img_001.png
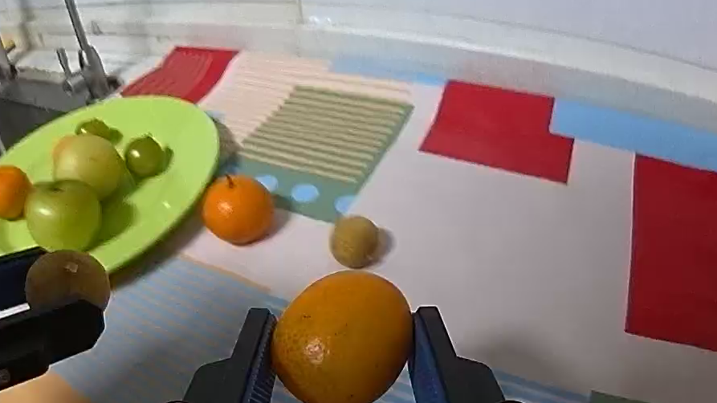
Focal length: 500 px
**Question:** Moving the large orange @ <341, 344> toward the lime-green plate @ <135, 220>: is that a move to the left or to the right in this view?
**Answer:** left

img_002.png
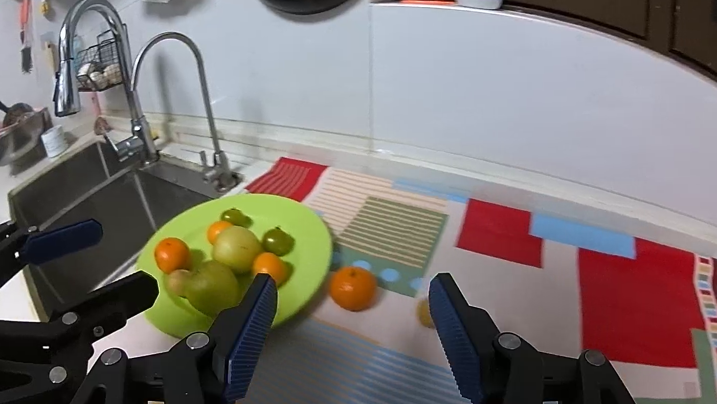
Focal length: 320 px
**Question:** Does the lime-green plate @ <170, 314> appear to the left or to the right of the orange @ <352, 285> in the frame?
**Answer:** left

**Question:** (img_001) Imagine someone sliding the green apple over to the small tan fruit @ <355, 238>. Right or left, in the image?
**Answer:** right

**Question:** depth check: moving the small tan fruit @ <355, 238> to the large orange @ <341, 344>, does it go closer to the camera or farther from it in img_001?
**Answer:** closer

